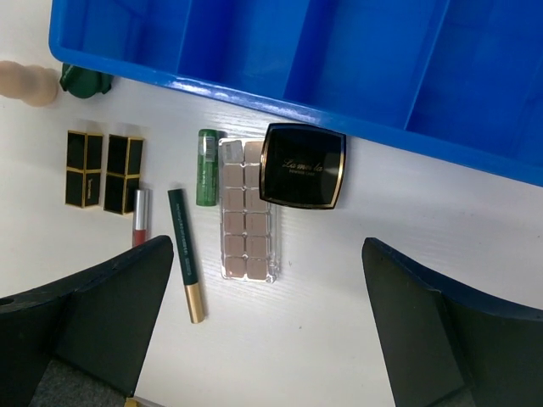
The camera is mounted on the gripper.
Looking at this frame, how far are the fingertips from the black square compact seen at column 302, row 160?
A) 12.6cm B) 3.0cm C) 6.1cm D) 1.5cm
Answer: A)
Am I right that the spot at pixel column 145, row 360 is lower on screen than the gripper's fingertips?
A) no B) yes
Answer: B)
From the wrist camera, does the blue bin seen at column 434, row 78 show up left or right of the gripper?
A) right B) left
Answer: A)
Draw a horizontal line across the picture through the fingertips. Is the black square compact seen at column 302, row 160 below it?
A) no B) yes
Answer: A)
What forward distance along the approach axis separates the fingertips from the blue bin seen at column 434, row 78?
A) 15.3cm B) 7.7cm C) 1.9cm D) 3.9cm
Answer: A)
